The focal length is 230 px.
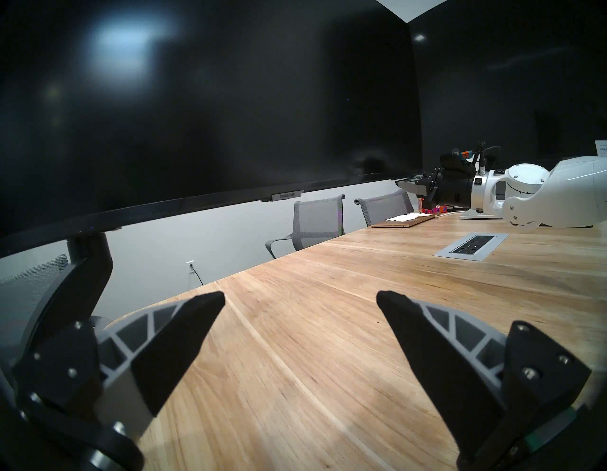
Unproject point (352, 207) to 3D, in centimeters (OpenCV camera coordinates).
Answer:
(54.4, -29.2, 245.9)

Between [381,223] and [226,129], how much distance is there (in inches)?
39.11

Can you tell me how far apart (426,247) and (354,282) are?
284 millimetres

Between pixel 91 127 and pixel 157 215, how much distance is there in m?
0.088

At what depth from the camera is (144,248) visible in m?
1.563

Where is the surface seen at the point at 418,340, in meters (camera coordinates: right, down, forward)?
(0.045, 0.041, 0.084)

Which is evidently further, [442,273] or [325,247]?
[325,247]

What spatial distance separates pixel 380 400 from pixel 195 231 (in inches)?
71.42

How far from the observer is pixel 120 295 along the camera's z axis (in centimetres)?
149.7

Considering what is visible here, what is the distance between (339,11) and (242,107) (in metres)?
0.231

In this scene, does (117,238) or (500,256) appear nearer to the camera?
(500,256)

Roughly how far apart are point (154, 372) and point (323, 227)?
4.980 feet

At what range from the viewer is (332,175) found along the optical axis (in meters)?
0.295

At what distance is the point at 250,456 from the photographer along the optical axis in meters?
0.165

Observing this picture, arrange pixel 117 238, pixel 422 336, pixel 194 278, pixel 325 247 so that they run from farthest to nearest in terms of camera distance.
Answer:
pixel 194 278 → pixel 117 238 → pixel 325 247 → pixel 422 336

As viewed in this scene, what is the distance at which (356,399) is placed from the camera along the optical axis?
0.210 meters

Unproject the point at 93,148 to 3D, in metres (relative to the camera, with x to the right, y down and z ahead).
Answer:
(-0.163, -0.067, 0.151)

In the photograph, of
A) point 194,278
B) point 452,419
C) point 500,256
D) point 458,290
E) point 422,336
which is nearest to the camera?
point 452,419

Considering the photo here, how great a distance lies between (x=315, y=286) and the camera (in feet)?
1.683

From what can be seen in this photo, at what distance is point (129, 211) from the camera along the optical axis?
0.570ft

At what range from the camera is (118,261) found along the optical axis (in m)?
1.456

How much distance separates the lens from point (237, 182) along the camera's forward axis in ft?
0.726
